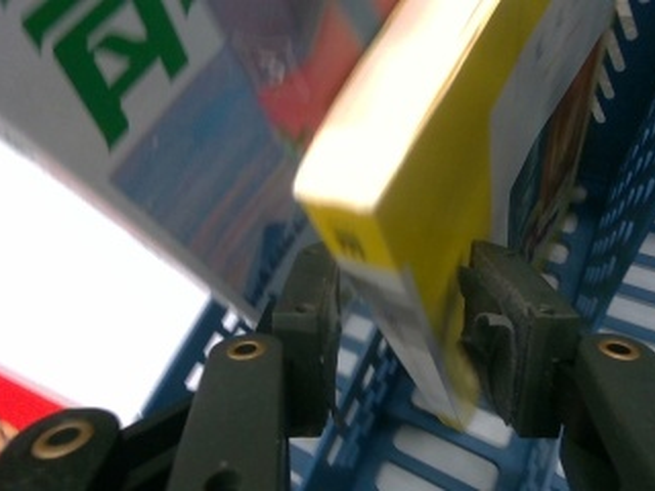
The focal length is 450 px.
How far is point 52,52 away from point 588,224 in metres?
0.291

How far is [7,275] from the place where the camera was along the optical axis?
1.306ft

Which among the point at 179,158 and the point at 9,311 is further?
the point at 9,311

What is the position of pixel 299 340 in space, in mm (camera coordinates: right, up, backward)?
(-4, -16, -74)

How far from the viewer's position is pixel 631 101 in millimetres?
229

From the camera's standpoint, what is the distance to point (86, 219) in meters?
0.405

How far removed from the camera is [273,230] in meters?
0.199

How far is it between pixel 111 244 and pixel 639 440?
398 millimetres

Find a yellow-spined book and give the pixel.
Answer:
[422, 154]

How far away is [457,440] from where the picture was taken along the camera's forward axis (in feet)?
0.793

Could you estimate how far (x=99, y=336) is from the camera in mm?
344

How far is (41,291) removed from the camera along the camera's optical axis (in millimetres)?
380

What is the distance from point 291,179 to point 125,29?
0.089 meters

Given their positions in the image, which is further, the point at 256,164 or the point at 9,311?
the point at 9,311

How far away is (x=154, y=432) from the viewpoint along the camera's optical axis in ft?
0.211

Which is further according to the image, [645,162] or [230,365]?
[645,162]

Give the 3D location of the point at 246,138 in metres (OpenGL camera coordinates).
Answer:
(-0.030, 0.040, -0.168)

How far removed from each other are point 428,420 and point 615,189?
0.170 m
